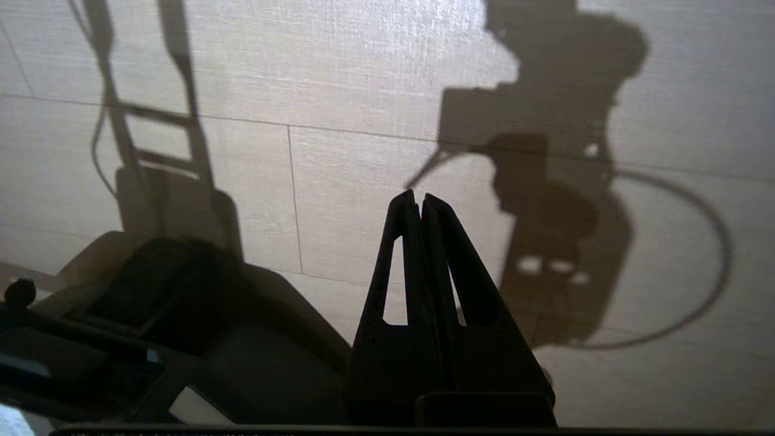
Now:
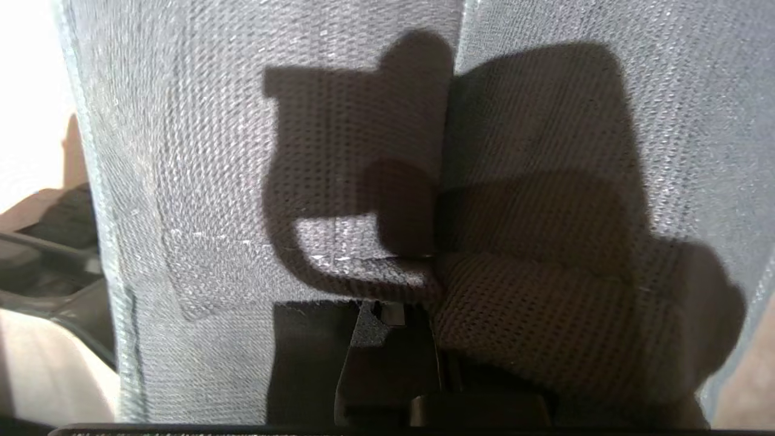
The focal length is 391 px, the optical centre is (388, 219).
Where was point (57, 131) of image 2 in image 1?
[110, 185]
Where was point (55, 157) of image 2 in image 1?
[113, 207]
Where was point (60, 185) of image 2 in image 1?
[123, 230]
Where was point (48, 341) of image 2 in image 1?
out of view
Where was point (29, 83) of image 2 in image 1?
[79, 146]
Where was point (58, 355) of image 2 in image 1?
out of view
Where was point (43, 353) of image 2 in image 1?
out of view
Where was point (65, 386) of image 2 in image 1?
out of view
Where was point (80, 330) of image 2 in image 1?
out of view
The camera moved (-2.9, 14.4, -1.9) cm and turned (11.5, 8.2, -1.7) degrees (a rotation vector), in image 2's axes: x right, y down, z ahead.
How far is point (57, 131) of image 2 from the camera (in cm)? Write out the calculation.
In image 1: (110, 185)
Lens distortion: small
Without the rotation = (110, 185) rotated by (-11.5, -8.2, 1.7) degrees = (15, 254)
Shift in y = 254 - 131 = 123 px
Pixels from centre = 254 - 219 = 35 px
Depth = (focal length * move down - pixels from centre * move ahead) / shift = (391 * 14.4 - 35 * (-1.9)) / 123 = (5630.4 - (-66.5)) / 123 = 5696.9 / 123 = 46.3 cm
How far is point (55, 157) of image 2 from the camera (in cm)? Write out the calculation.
In image 1: (113, 207)
Lens distortion: small
Without the rotation = (113, 207) rotated by (-11.5, -8.2, 1.7) degrees = (14, 279)
Shift in y = 279 - 157 = 122 px
Pixels from centre = 279 - 219 = 60 px
Depth = (focal length * move down - pixels from centre * move ahead) / shift = (391 * 14.4 - 60 * (-1.9)) / 122 = (5630.4 - (-114)) / 122 = 5744.4 / 122 = 47.1 cm
